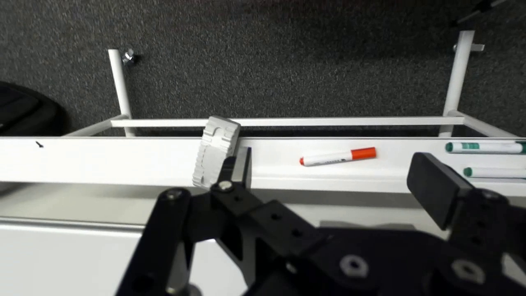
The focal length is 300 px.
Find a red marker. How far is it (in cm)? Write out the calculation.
Pixel: (337, 156)
Endpoints: (299, 162), (376, 152)
Size in pixels = sqrt((376 - 299)**2 + (162 - 152)**2) = 78 px
Real size ~ 13.4 cm
Depth = focal length * real size / size in pixels = 300 * 13.4 / 78 = 51.5 cm
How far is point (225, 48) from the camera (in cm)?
115.1
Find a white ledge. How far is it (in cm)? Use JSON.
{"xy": [102, 160], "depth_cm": 63.0}
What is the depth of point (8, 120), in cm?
115.8
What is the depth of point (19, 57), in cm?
130.9
